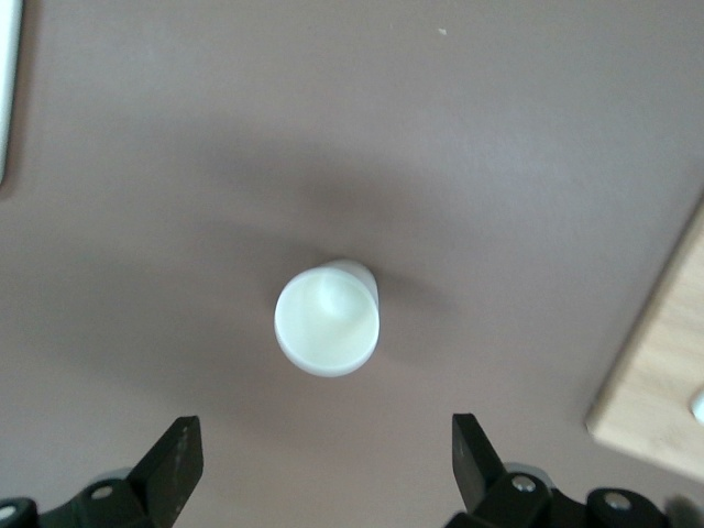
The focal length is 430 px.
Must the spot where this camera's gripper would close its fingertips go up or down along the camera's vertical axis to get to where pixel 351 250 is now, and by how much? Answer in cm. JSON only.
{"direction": "up", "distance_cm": 7.3}

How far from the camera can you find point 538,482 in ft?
0.337

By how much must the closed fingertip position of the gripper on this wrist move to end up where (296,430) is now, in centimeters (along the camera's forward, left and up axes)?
(24.4, 4.5, -9.9)

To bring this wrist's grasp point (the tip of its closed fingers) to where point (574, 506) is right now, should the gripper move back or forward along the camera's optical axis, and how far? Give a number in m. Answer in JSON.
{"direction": "back", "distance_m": 0.062}

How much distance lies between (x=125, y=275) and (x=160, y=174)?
0.105m

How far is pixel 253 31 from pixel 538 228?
27.6 centimetres

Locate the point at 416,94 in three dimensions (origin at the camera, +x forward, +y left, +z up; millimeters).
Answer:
(329, -48, 133)

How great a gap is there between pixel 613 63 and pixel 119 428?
0.554 meters

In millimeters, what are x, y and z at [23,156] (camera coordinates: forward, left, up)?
(398, 312, 103)

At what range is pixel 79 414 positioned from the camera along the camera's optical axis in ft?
1.469

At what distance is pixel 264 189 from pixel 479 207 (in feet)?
0.587

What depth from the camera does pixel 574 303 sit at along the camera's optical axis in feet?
1.117

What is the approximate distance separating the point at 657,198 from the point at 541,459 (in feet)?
0.775

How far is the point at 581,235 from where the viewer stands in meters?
0.330

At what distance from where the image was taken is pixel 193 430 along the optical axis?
142 mm

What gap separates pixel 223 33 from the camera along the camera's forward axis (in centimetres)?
34.4

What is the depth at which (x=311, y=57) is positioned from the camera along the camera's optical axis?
33.6 cm

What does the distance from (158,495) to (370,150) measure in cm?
28.3

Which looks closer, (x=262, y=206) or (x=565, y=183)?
(x=565, y=183)

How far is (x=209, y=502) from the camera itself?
1.451 feet

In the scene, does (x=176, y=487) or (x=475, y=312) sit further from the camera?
(x=475, y=312)

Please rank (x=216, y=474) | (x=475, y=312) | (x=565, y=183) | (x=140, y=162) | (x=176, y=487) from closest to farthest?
(x=176, y=487), (x=565, y=183), (x=475, y=312), (x=140, y=162), (x=216, y=474)

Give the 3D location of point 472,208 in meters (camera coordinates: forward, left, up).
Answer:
(0.339, -0.094, 0.046)

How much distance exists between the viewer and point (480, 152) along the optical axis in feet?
1.081

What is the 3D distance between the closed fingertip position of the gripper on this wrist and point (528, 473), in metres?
0.080

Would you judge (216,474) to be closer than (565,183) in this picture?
No

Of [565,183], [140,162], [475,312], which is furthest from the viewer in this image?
[140,162]
